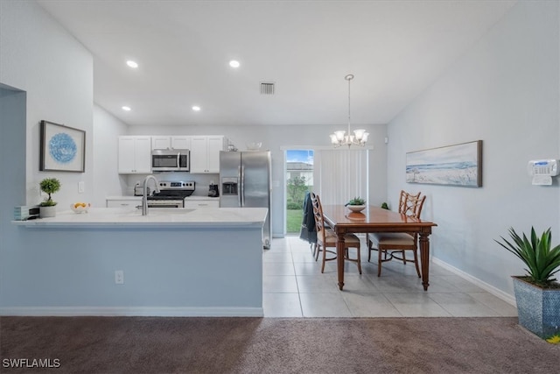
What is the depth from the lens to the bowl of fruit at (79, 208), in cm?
247.9
